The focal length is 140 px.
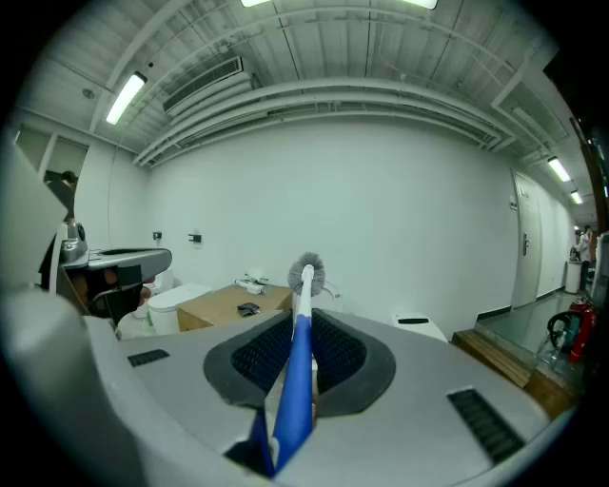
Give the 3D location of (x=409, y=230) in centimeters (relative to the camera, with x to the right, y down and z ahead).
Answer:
(97.5, -9.3, 116.0)

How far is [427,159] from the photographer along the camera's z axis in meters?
1.112

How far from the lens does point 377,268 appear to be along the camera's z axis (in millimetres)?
1219

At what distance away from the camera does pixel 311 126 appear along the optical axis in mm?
1370

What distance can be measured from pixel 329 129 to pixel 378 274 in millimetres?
1578

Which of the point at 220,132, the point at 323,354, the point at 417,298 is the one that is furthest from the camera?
the point at 220,132

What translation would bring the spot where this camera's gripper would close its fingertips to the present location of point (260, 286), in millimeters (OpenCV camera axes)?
(-396, 366, 1131)

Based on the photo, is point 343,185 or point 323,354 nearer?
point 323,354

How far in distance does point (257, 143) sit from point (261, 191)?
2.181 feet

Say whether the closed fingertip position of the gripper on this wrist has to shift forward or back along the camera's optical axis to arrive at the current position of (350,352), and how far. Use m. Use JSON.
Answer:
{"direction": "back", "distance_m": 0.044}

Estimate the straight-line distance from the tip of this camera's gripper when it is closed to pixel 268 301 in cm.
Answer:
104.9

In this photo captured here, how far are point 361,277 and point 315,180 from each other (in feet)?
3.373

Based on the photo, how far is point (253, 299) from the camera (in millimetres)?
1052

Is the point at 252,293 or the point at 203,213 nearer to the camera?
the point at 252,293

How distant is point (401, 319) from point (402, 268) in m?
0.448

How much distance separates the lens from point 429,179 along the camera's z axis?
111.3 centimetres

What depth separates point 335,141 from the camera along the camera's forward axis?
1316 mm

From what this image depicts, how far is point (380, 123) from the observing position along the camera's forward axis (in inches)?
47.70

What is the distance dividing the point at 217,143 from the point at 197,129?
37.6 cm

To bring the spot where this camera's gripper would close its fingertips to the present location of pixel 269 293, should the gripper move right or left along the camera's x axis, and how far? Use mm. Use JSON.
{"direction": "left", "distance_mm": 303}

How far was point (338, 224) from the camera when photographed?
4.276ft

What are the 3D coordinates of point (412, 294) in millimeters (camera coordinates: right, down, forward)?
(1023, 511, 1128)

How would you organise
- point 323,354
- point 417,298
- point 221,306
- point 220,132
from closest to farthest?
point 323,354 < point 221,306 < point 417,298 < point 220,132

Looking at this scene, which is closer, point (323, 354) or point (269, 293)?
point (323, 354)

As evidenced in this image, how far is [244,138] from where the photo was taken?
1548 millimetres

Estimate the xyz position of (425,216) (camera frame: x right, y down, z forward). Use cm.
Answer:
(115.9, -23.2, 112.6)

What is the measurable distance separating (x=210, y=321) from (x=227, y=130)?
2206mm
